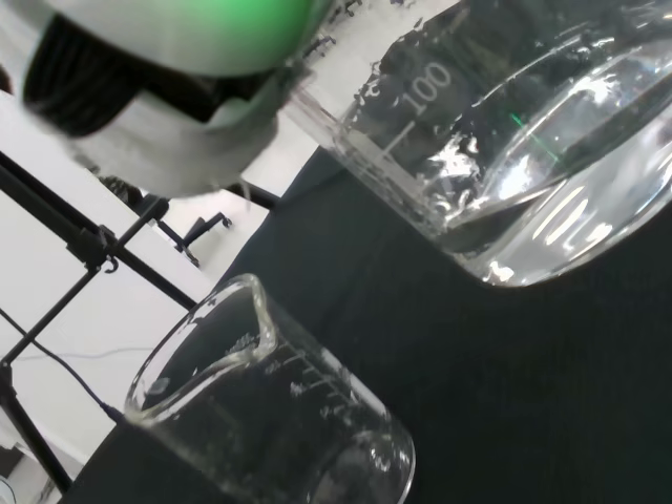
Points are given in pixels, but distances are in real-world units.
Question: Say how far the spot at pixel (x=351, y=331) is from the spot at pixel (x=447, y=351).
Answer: 87 mm

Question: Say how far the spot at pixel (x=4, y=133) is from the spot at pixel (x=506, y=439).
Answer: 1441 mm

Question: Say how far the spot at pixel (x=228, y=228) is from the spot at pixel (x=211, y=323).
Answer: 2085 mm

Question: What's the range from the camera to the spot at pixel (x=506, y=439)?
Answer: 235 mm

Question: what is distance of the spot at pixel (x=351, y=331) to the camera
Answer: 372 mm

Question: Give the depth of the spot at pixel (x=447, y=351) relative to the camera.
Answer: 297 mm

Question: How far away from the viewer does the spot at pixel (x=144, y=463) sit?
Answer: 435 mm

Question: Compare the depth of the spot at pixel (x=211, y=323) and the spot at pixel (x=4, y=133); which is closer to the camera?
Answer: The spot at pixel (x=211, y=323)

